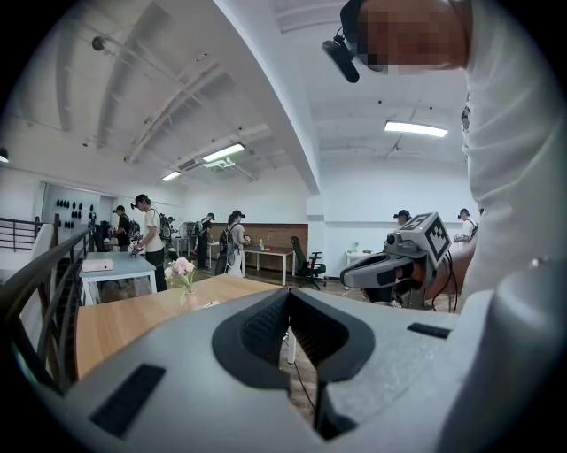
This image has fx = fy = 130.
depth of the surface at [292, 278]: 125.7in
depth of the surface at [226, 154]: 101.5in
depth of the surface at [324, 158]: 126.1in
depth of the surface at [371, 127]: 80.9in
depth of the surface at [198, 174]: 163.2in
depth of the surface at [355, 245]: 115.1in
